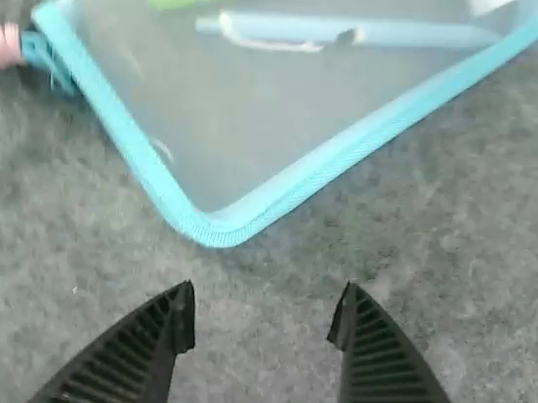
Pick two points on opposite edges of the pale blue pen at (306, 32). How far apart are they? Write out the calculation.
Real size ≈ 15.0 cm
Opposite edges: (196, 27), (495, 42)
Size in the image = √((495 - 196)² + (42 - 27)²) = 299 px
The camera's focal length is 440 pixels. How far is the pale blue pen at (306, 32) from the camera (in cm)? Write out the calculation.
Depth = focal length × real size / size in the image = 440 × 15.0 / 299 = 22.1 cm
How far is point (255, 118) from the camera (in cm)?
21.3
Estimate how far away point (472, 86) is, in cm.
22.4
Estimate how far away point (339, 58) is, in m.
0.21
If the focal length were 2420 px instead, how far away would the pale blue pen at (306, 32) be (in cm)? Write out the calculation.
Depth = focal length × real size / size in the image = 2420 × 15.0 / 299 = 121.4 cm
